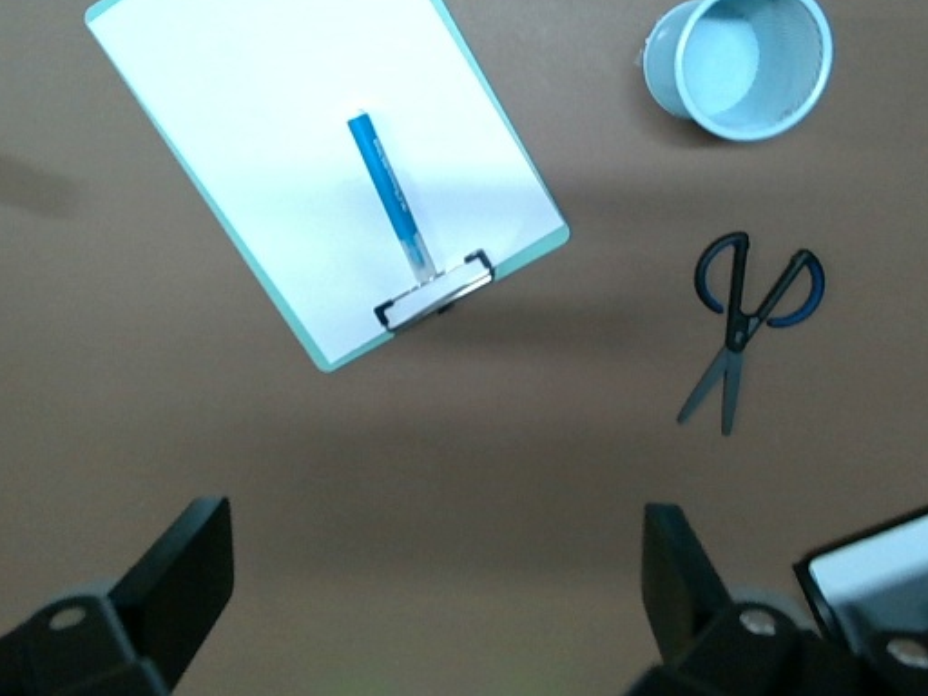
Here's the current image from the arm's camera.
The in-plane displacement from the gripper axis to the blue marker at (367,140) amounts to 71 millimetres to the left and 109 millimetres up.
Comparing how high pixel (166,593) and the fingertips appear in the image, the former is lower.
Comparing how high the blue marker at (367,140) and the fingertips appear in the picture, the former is higher.
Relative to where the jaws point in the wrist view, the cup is 163 millimetres up.
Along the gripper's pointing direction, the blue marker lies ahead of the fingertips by 339 millimetres.
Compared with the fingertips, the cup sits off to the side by 185 millimetres to the right.
